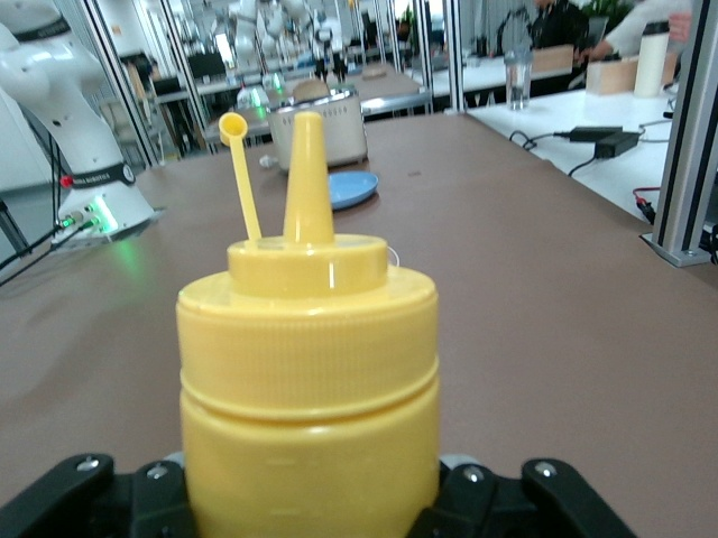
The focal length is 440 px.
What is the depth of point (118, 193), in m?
0.983
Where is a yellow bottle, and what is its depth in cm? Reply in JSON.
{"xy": [310, 398], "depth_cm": 7.6}
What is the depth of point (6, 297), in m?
0.799
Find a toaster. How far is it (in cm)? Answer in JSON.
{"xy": [340, 107], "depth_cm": 110.9}
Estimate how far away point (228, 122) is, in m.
0.175
